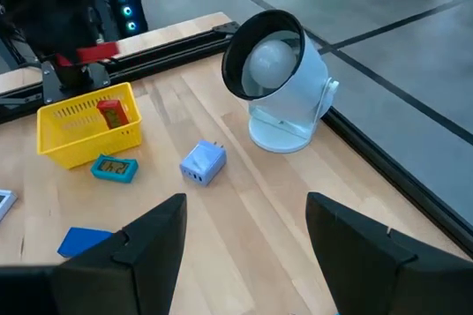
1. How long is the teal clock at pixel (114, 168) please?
It measures roughly 6.8 centimeters.
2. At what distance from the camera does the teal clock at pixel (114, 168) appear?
43.2 centimeters.
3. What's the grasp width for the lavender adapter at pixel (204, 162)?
That'd be about 6.3 centimeters.
